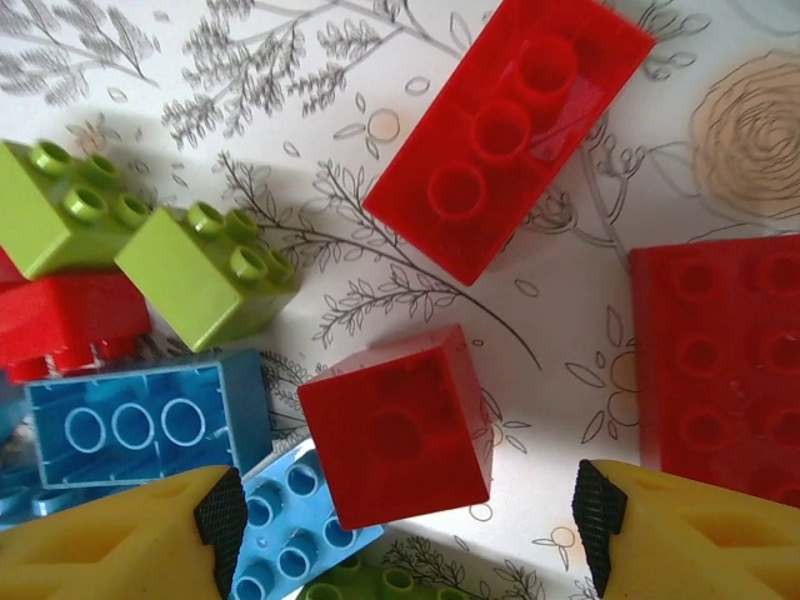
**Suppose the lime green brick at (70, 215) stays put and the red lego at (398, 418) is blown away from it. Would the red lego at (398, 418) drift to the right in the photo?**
Yes.

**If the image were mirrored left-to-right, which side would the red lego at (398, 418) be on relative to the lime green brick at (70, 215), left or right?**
Left.

